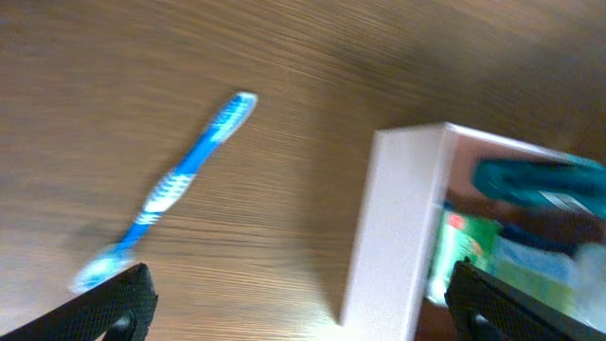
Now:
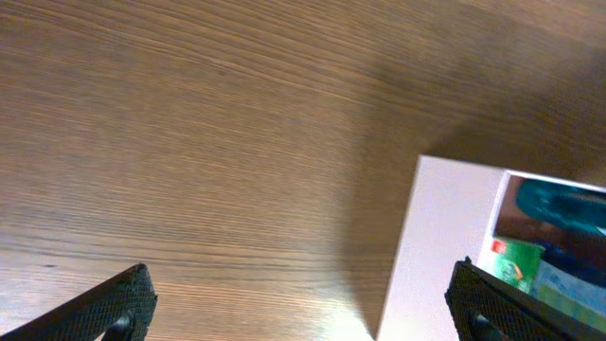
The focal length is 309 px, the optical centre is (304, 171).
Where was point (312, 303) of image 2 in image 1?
[272, 282]
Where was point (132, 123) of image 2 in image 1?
[84, 87]
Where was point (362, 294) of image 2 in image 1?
[322, 273]
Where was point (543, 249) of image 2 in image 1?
[499, 225]
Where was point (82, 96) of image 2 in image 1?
[31, 56]
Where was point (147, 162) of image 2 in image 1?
[98, 127]
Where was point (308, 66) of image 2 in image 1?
[265, 41]
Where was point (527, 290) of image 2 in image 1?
[486, 265]
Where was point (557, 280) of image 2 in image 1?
[513, 254]
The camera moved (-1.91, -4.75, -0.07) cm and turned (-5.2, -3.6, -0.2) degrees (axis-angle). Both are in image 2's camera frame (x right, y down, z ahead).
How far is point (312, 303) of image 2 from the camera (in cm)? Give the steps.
In image 1: (272, 282)
Lens distortion: small
Corrected for the turn = (272, 282) rotated by (5.2, 3.6, 0.2) degrees = (292, 251)
Disparity in y = 251 − 303 = -52 px
Pixels from centre = 251 − 171 = 80 px
Depth = (focal length × move down − pixels from centre × move ahead) / disparity = (309 × (-4.75) − 80 × (-0.07)) / (-52) = (-1467.75 − (-5.6)) / (-52) = -1462.15 / (-52) = 28.1 cm
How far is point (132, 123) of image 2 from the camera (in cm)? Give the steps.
In image 1: (84, 87)
Lens distortion: small
Corrected for the turn = (84, 87) rotated by (5.2, 3.6, 0.2) degrees = (107, 60)
Disparity in y = 60 − 123 = -63 px
Pixels from centre = 60 − 171 = -111 px
Depth = (focal length × move down − pixels from centre × move ahead) / disparity = (309 × (-4.75) − (-111) × (-0.07)) / (-63) = (-1467.75 − 7.77) / (-63) = -1475.52 / (-63) = 23.4 cm
